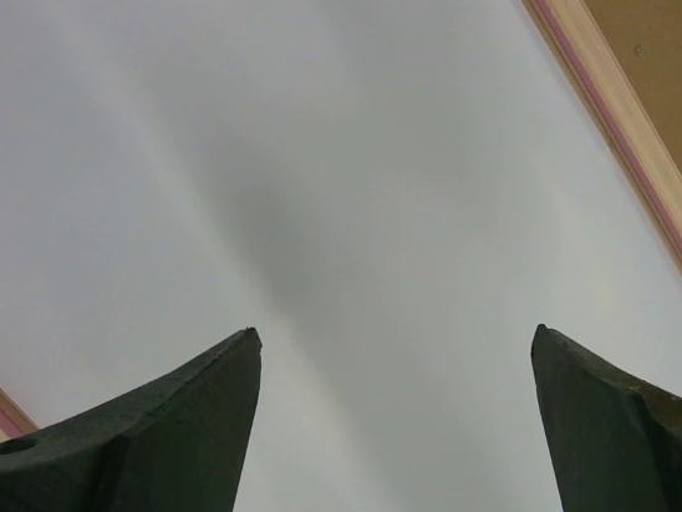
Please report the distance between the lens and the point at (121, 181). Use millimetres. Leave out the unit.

258

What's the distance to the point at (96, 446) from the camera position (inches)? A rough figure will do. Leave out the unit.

3

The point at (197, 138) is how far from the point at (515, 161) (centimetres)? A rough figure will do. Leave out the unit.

15

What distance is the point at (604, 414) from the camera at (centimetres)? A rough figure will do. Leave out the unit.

9

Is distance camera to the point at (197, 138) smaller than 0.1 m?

No.

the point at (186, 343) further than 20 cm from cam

Yes.

